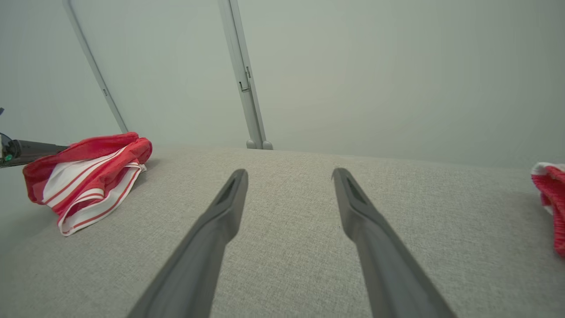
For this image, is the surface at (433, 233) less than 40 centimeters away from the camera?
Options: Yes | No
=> Yes
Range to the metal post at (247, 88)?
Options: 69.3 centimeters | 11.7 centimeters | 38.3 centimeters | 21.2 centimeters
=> 69.3 centimeters
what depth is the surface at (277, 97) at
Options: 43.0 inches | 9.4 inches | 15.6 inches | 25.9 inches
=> 25.9 inches
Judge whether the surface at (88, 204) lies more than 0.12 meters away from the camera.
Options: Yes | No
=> Yes
